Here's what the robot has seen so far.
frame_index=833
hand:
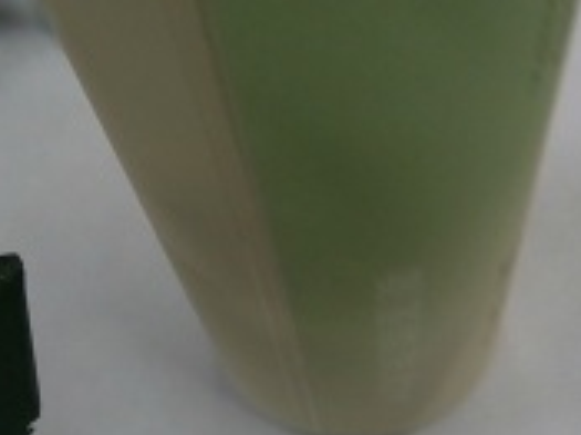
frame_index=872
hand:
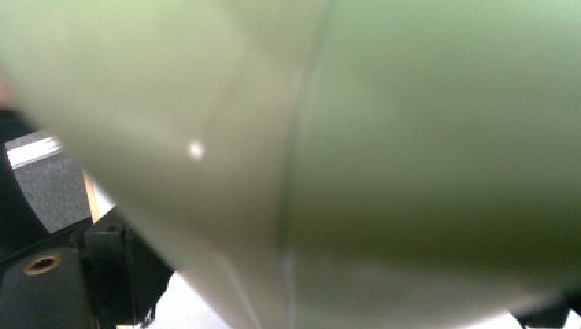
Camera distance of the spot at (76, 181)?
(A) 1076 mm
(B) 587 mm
A
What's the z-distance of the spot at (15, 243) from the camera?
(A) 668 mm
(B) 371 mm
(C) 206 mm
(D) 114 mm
B
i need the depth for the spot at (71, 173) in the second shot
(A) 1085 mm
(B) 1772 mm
A
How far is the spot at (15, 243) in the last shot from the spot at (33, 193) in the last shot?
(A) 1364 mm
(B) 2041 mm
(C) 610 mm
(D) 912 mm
D
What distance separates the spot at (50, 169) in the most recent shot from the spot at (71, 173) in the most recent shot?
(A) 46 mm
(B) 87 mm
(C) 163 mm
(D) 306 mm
B
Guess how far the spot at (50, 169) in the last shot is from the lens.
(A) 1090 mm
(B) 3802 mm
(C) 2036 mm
A
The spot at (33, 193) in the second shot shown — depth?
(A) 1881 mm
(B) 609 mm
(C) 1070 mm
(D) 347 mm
C
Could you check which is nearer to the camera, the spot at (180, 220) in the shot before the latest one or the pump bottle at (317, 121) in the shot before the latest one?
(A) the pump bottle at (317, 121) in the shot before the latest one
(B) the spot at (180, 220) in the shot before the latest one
A
